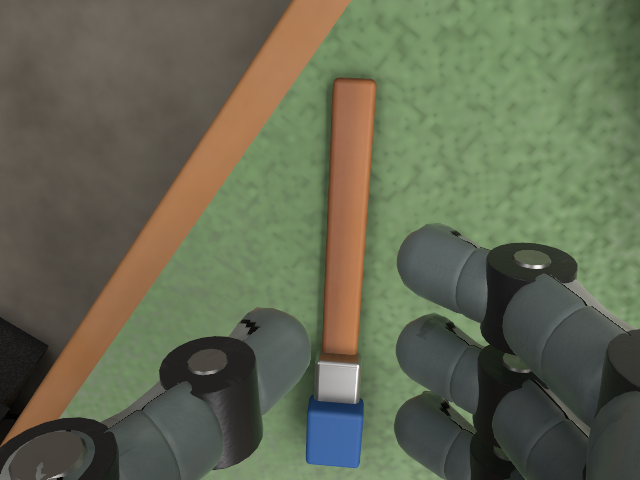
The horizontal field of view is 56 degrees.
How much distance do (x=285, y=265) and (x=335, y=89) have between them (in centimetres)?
7.0

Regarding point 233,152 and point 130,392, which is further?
point 130,392

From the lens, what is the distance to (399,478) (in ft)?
0.876

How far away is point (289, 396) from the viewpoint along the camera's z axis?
252mm

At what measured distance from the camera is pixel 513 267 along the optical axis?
0.091 meters

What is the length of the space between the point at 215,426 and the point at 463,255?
4.8cm

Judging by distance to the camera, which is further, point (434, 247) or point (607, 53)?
point (607, 53)

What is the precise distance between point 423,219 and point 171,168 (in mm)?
874

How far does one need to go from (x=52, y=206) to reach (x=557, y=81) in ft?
3.447

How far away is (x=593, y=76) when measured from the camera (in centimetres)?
18.8

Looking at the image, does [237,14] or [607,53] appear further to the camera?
[237,14]

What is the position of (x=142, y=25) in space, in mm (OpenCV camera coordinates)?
(-276, -334, 932)

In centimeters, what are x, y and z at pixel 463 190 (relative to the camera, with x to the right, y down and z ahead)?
(5.0, -1.7, 20.7)

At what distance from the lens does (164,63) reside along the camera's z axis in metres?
0.954

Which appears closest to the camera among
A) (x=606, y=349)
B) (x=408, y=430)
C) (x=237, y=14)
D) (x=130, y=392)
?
(x=606, y=349)

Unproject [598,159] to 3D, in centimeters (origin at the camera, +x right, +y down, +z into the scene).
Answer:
(9.3, -2.7, 19.9)

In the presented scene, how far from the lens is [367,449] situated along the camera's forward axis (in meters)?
0.261

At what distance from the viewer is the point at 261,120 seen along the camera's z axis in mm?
203

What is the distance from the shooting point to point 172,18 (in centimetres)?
92.3

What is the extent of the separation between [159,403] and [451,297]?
5.0 cm

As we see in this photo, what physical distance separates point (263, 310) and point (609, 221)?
0.145m

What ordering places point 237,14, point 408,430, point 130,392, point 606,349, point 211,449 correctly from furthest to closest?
point 237,14 > point 130,392 > point 408,430 > point 211,449 > point 606,349

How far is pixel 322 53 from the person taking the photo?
192 mm
